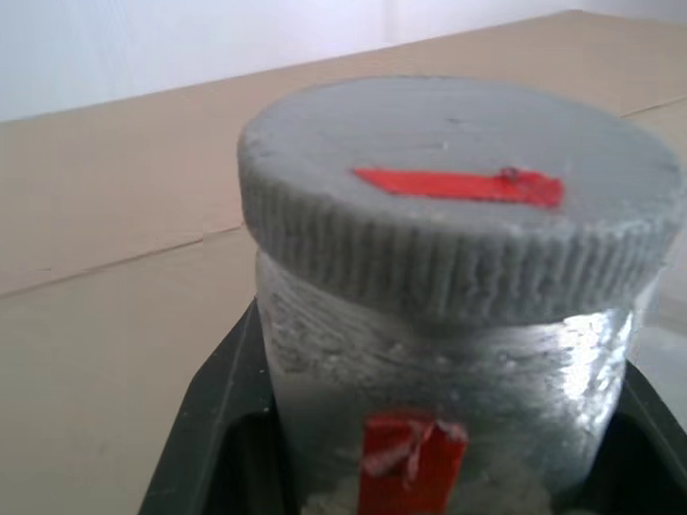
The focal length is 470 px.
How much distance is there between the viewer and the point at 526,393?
55mm

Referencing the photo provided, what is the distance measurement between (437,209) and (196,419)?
40mm

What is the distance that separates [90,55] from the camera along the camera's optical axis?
564mm

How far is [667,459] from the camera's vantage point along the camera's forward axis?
0.057 metres

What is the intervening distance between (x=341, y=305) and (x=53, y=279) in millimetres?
281

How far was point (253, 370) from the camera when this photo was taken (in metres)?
0.065

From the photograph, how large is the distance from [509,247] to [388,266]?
0.51 inches

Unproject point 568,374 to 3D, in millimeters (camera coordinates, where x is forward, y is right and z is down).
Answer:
(55, 27, 14)

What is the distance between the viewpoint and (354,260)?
53 mm

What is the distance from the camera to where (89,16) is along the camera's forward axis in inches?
21.53

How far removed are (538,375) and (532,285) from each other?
1.2 cm

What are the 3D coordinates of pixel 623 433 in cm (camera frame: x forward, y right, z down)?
(6.2, 3.8, 2.4)

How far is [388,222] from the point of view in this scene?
5.0 centimetres

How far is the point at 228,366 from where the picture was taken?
6.6cm

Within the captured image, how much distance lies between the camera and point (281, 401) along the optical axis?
0.200 feet

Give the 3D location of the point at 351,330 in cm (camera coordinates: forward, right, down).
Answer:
(5.7, 0.1, 0.9)

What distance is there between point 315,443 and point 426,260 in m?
0.028
